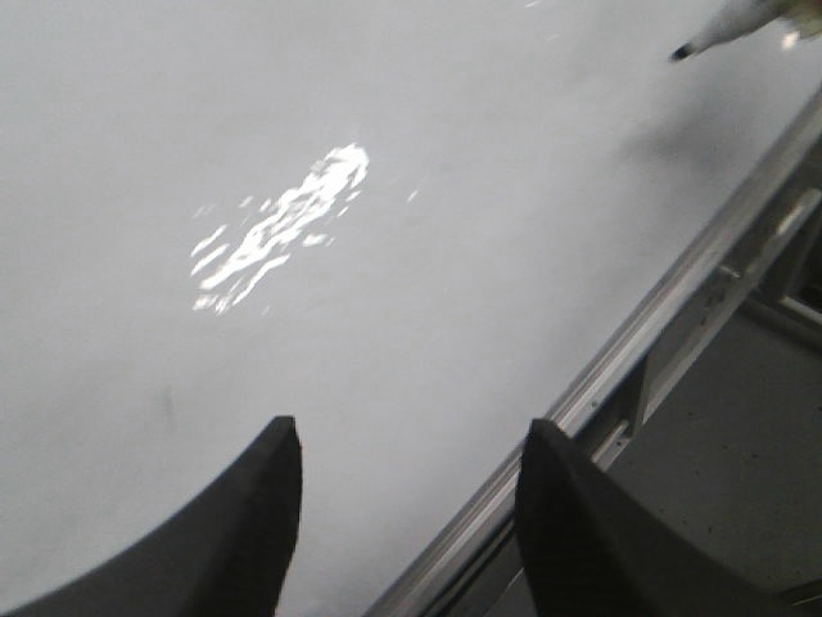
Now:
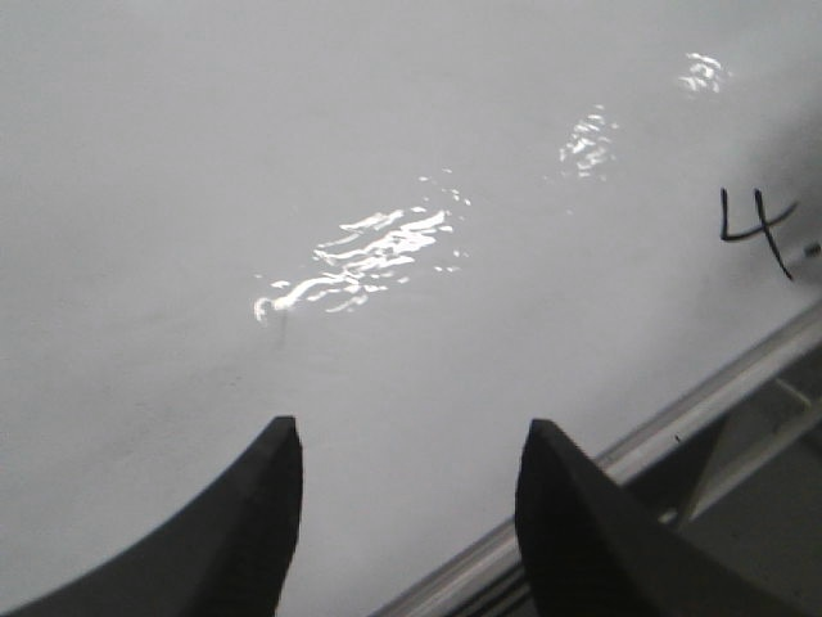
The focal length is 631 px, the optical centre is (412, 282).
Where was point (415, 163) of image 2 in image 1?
[264, 209]
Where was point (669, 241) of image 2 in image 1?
[546, 216]
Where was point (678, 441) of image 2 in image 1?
[592, 406]
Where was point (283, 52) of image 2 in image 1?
[81, 128]
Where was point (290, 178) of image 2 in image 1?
[129, 261]
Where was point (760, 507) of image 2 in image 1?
[705, 379]
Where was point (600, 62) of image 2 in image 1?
[437, 51]
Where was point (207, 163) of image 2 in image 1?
[29, 272]
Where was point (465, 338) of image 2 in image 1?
[361, 370]
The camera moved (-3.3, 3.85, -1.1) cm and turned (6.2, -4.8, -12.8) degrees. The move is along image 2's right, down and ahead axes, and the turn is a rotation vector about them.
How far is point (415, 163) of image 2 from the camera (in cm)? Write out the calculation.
Same point in image 1: (264, 209)
Lens distortion: small
Corrected for the turn = (264, 209) rotated by (-6.2, 4.8, 12.8) degrees = (331, 253)
Parallax in y = 253 - 163 = 90 px
Pixels from centre = 253 - 282 = -29 px
Depth = (focal length * move down - pixels from centre * move ahead) / parallax = (631 * 3.85 - (-29) * (-1.1)) / 90 = (2429.35 - 31.9) / 90 = 2397.45 / 90 = 26.6 cm
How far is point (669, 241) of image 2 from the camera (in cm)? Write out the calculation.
Same point in image 1: (546, 216)
Lens distortion: small
Corrected for the turn = (546, 216) rotated by (-6.2, 4.8, 12.8) degrees = (605, 321)
Parallax in y = 321 - 241 = 80 px
Pixels from centre = 321 - 282 = 39 px
Depth = (focal length * move down - pixels from centre * move ahead) / parallax = (631 * 3.85 - 39 * (-1.1)) / 80 = (2429.35 - (-42.9)) / 80 = 2472.25 / 80 = 30.9 cm
